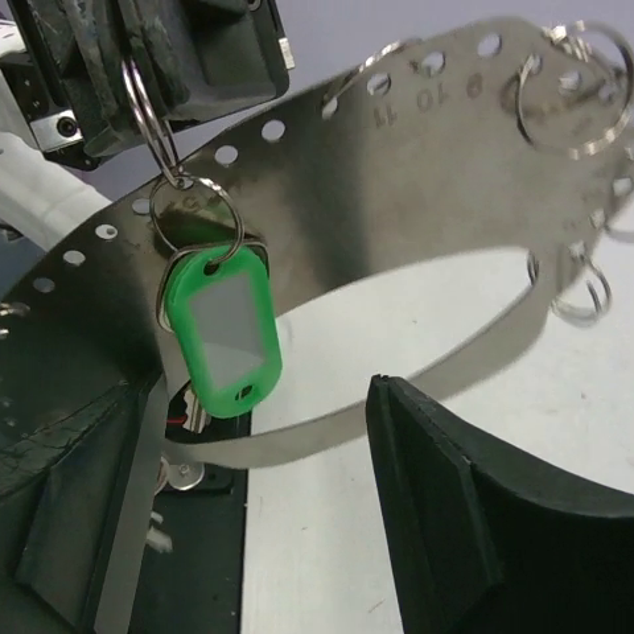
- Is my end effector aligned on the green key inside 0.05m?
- Yes
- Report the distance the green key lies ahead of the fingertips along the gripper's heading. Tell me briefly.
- 0.015m from the fingertips.
